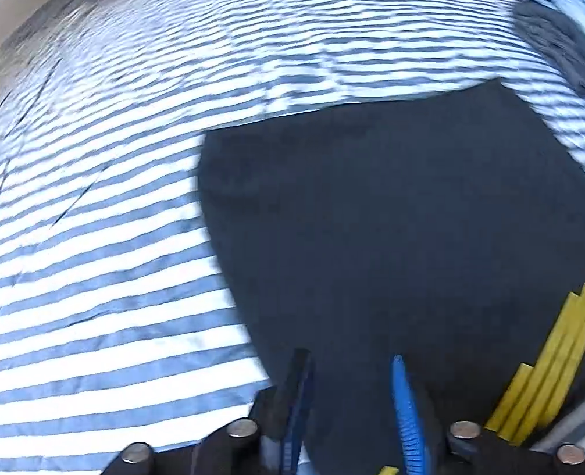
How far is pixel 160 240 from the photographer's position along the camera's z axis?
0.233 m

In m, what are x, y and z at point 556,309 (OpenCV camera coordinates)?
(0.149, 0.040, 0.157)

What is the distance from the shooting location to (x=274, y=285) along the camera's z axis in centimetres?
19.5

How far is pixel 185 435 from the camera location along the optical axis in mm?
162

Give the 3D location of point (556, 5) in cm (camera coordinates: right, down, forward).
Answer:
(35.9, -35.6, 32.0)

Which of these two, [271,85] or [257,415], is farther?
[271,85]

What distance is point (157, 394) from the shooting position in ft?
0.575

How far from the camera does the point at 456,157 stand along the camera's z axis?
224mm

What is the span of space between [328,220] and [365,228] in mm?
23

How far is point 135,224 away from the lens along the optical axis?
0.793 feet

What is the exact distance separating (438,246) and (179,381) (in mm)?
166

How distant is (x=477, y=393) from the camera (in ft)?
0.464

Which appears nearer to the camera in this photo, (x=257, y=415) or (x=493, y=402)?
(x=257, y=415)

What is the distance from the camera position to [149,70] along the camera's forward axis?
0.357 meters

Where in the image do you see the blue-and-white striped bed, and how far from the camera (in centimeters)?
(60, 217), 25.2 centimeters

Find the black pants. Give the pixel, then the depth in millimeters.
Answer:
(410, 230), 197 millimeters

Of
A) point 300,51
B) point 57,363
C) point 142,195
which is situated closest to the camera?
point 57,363

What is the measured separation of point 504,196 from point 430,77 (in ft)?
0.551

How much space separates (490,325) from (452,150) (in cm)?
13.1
